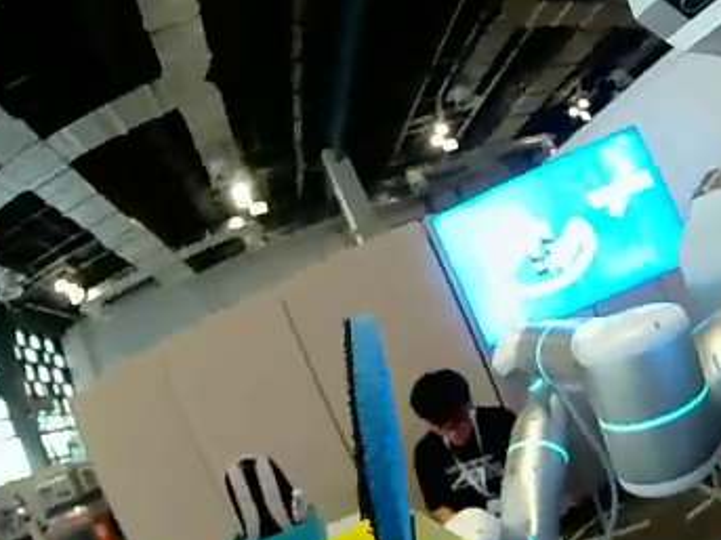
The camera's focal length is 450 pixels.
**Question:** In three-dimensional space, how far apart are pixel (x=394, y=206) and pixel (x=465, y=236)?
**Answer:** ~526 cm

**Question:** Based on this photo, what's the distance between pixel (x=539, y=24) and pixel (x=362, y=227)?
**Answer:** I'd say 365 cm.

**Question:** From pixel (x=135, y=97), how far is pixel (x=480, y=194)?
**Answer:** Roughly 354 cm.

